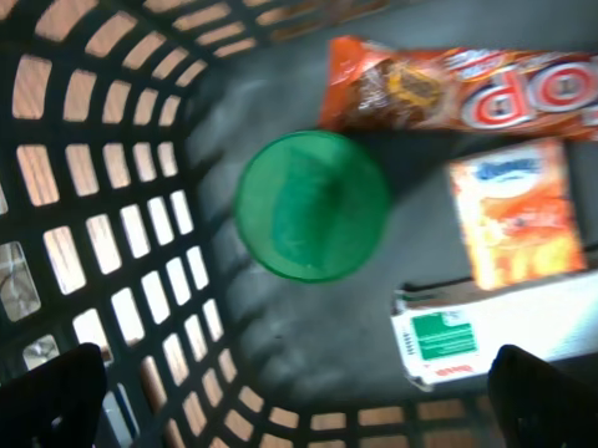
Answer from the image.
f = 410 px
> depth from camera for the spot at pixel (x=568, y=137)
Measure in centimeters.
21.4 centimeters
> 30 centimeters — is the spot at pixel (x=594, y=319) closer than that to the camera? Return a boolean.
True
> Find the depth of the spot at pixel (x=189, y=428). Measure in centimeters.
21.0 centimeters
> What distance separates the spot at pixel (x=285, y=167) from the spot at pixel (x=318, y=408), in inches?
7.3 inches
